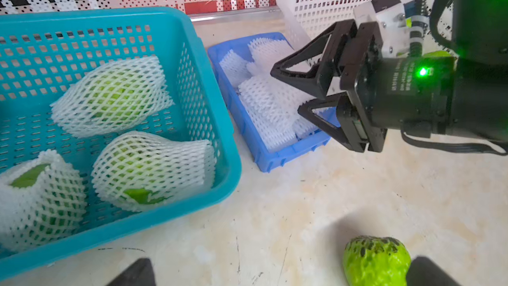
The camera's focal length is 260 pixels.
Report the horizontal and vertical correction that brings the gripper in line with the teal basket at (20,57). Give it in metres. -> 0.303 m to the left, 0.015 m up
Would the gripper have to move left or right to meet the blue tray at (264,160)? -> left
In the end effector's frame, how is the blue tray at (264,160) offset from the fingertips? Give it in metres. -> 0.020 m to the left, 0.104 m down, 0.221 m forward
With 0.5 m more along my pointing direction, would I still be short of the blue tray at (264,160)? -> no
